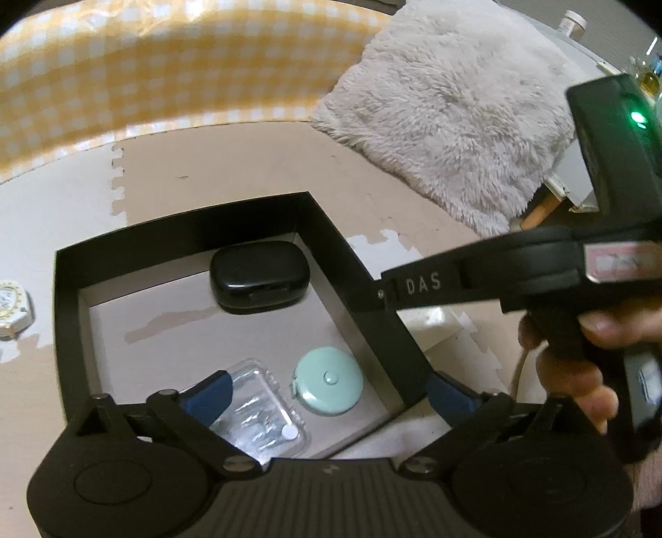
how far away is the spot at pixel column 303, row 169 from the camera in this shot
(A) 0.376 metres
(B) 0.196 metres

(A) 0.376 metres

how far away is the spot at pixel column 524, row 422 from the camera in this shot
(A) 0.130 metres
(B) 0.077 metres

(B) 0.077 metres

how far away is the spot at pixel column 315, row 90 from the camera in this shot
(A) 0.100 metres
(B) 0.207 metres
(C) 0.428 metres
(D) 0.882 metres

(C) 0.428 metres

